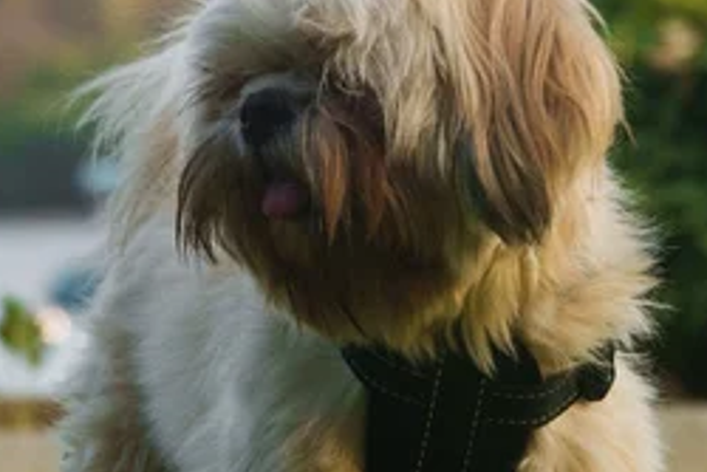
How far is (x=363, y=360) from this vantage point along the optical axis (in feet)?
12.0

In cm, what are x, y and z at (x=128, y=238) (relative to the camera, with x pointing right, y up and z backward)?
(-47, -1, -462)

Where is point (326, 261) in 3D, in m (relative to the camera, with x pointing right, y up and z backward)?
(-0.04, -0.04, -3.46)

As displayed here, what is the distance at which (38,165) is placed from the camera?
866 inches

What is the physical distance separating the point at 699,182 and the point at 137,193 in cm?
464

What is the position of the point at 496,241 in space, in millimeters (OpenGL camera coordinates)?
(230, -9, -3535)

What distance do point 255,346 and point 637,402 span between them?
0.68m

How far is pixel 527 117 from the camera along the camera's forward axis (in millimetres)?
3395

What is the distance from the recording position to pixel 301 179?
3419mm

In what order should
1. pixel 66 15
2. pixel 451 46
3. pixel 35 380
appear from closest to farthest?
1. pixel 451 46
2. pixel 35 380
3. pixel 66 15

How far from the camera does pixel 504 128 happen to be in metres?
3.39

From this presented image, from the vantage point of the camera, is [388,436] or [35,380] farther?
[35,380]

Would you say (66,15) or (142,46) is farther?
(66,15)

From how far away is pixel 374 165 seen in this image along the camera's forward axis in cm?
342

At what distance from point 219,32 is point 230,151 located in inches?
8.7

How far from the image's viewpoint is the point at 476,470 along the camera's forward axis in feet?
11.9

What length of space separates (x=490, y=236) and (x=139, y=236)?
124 centimetres

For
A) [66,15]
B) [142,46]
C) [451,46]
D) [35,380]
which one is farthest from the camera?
[66,15]

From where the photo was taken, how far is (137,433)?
14.6 ft

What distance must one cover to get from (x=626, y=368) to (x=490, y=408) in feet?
1.20

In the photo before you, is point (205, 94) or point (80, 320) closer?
point (205, 94)

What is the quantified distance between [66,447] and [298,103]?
141cm

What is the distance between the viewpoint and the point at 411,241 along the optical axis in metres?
3.47
